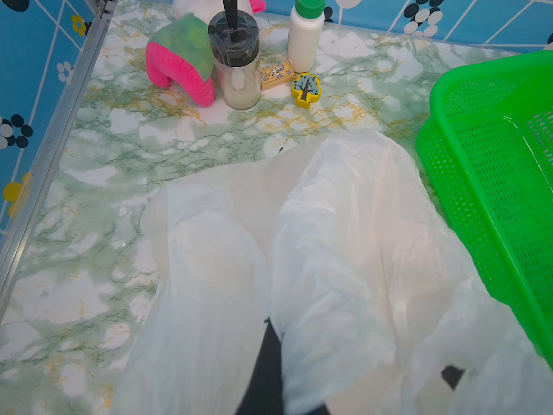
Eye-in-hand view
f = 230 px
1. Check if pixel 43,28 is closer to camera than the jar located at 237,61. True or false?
False
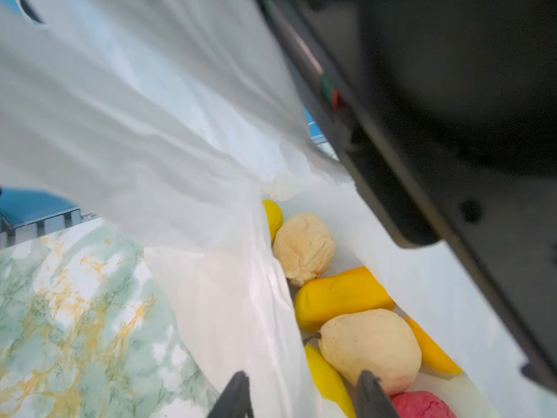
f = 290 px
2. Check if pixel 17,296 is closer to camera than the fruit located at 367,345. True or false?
False
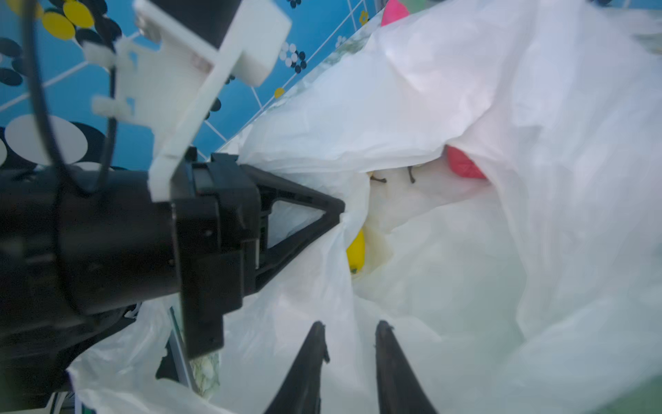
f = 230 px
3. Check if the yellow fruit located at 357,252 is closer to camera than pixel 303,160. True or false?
False
